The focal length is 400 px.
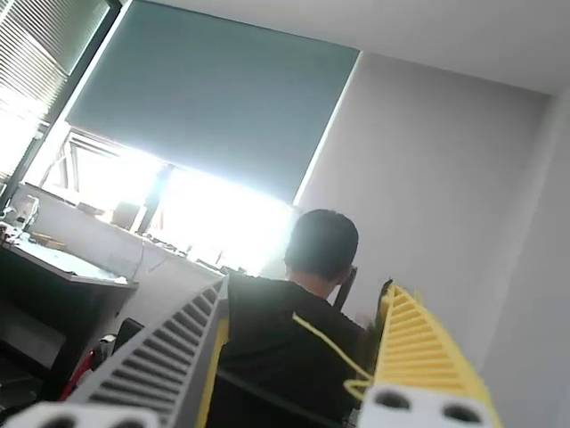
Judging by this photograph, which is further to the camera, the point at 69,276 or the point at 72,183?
the point at 72,183

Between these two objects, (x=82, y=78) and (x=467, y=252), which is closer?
(x=467, y=252)

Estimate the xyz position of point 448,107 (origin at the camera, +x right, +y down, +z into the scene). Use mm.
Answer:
(738, -433, 1735)

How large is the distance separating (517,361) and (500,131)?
888mm

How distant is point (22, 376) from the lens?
1.90 m

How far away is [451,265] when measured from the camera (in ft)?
5.20

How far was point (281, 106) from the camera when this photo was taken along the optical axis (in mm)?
1904

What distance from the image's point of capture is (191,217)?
2.03 metres

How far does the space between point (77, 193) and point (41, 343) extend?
0.77m

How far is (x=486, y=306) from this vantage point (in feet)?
5.00

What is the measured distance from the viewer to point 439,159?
1.69m

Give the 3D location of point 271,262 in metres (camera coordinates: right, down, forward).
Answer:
(-0.019, 0.243, 1.840)

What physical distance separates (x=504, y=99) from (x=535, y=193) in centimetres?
44.2

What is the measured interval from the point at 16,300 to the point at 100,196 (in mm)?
640

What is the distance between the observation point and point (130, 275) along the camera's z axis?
6.654 feet

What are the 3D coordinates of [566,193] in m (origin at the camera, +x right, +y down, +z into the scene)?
(0.995, -0.055, 1.383)

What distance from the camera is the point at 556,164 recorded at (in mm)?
1461

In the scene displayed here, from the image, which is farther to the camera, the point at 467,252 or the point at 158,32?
the point at 158,32

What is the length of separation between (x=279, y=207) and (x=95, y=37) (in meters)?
1.27

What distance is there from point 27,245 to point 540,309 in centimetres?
208.0

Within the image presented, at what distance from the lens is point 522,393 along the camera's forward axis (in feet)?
4.28
